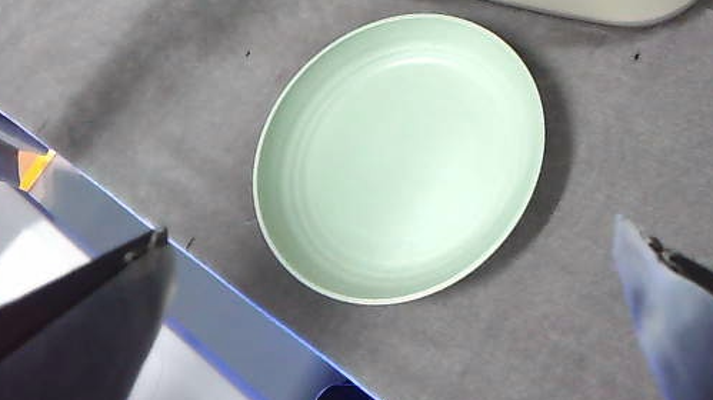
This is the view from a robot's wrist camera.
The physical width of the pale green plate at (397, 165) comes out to 8 in.
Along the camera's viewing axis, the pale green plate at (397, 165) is 17 in out.
